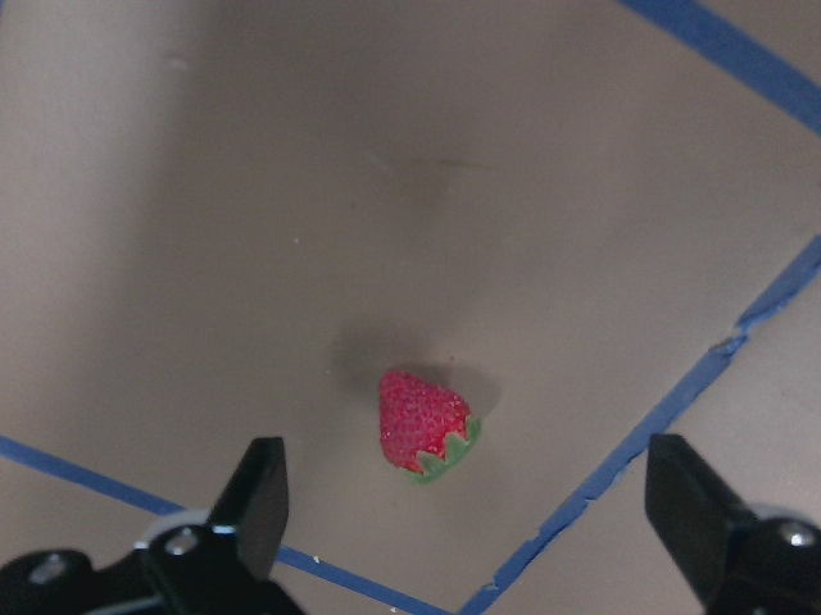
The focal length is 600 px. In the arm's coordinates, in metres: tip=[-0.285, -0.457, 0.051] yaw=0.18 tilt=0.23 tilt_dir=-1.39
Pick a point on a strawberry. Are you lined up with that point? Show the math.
Strawberry: at (429, 429)
Where the gripper would land: (457, 365)
Error right in the image ≈ -0.010 m
Error up in the image ≈ -0.008 m
Image right, in the arm's axes = (cos(yaw), sin(yaw)) = (cos(0.18), sin(0.18)) = (0.984, 0.179)
Image up, in the arm's axes = (-sin(yaw), cos(yaw)) = (-0.179, 0.984)
Move = error right × image right + error up × image up = -0.010 × (0.984, 0.179) + (-0.008) × (-0.179, 0.984) = (-0.008, -0.010) m
New position = tip + move = (-0.285, -0.457) + (-0.008, -0.010) = (-0.293, -0.467) m
Length of the move = √((-0.008)² + (-0.010)²) = 0.013 m
Lined up (within 0.02 m)? 0.013 < 0.02, so yes
